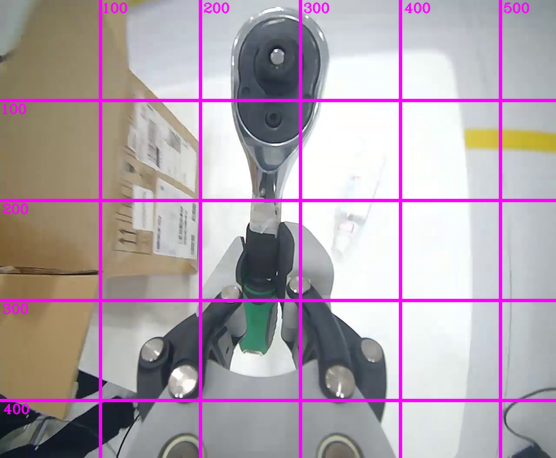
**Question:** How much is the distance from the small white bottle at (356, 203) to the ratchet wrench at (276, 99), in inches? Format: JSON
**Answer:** {"estimate_in": 8.5}

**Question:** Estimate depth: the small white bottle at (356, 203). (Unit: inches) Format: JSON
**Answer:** {"estimate_in": 10.5}

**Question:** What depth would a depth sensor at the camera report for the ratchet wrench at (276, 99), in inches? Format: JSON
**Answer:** {"estimate_in": 3.1}

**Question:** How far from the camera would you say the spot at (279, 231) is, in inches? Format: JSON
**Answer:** {"estimate_in": 4.6}

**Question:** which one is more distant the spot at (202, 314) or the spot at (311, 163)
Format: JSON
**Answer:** {"estimate": "spot at (311, 163)"}

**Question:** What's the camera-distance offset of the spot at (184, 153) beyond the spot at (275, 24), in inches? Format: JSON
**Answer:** {"estimate_in": 10.6}

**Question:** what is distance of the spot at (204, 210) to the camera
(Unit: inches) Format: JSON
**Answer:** {"estimate_in": 14.3}

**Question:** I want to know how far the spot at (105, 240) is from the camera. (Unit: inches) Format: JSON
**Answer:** {"estimate_in": 8.2}

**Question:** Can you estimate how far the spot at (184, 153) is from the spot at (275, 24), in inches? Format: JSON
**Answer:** {"estimate_in": 12.1}

